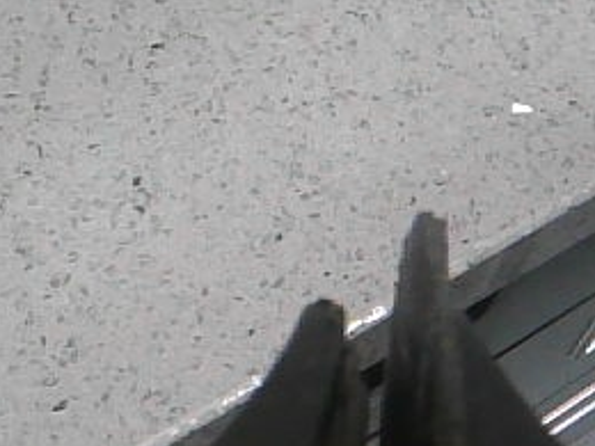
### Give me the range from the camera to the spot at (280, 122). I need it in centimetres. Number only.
30

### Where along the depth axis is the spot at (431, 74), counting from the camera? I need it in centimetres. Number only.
31

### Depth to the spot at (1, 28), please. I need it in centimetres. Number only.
32

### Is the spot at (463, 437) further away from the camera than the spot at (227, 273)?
No

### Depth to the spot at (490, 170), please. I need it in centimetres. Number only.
30

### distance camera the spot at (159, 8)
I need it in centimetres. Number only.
32

